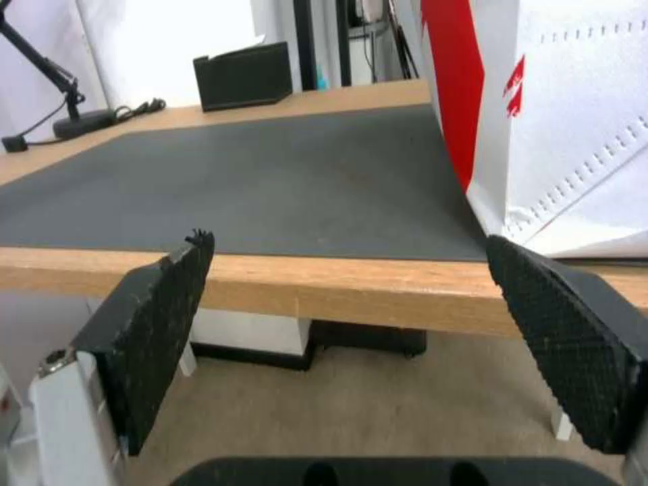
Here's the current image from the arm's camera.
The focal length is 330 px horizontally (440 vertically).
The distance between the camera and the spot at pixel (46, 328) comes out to 47.2 inches.
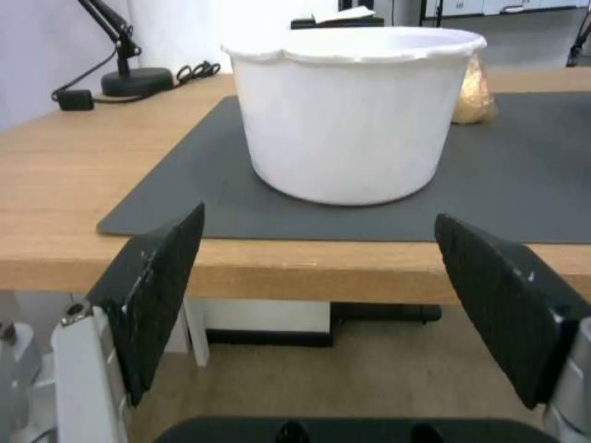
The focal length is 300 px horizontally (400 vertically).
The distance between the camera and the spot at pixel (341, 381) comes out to 40.8 inches.
